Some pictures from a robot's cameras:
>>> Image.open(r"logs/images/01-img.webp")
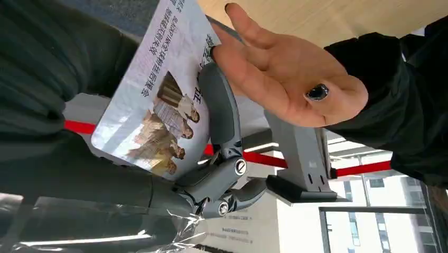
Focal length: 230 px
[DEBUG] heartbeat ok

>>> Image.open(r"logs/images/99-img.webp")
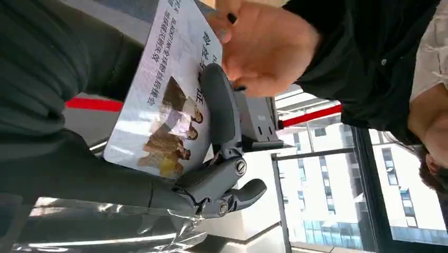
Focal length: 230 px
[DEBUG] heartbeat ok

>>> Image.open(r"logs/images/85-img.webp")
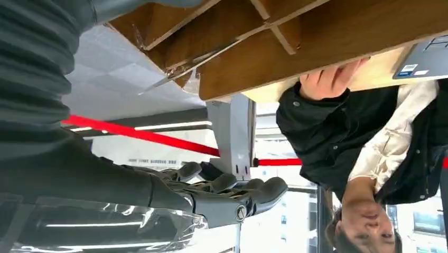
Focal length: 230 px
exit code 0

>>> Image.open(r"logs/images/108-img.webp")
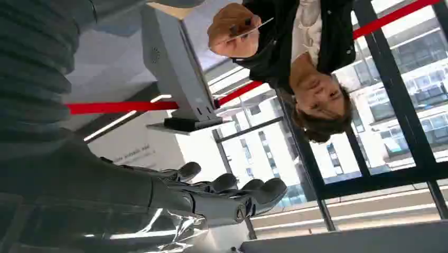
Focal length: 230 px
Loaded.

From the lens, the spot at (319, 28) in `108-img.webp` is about 0.84 metres away.
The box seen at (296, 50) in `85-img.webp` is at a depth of 0.14 metres.
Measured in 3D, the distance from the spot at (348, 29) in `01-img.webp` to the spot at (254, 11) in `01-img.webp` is 0.18 metres.
